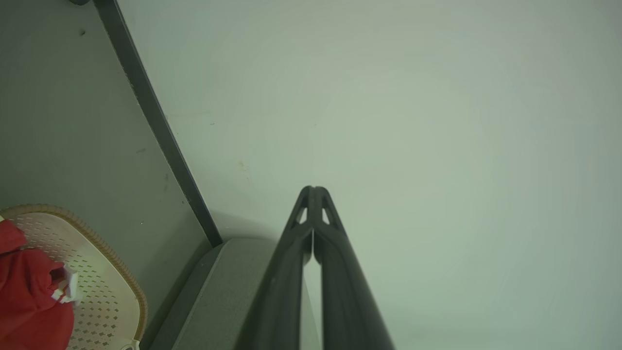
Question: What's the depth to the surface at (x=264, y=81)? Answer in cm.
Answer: 54.4 cm

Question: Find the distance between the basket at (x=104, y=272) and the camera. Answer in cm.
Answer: 37.8 cm

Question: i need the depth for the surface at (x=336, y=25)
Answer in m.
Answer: 0.468 m

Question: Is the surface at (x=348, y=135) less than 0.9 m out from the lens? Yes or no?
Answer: yes

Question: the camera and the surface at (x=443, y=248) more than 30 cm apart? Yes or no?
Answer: yes

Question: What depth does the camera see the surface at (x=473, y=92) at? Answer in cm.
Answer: 50.4 cm

